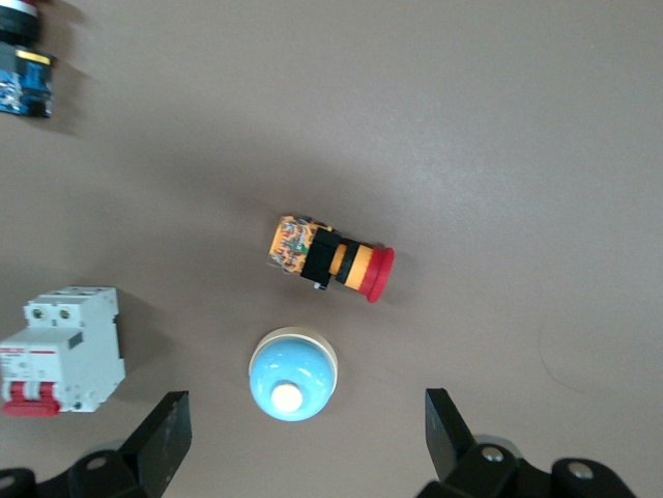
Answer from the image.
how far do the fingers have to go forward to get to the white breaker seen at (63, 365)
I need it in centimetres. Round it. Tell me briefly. Roughly 7 cm.
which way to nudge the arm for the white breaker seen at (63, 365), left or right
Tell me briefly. Left, as far as I can tell.
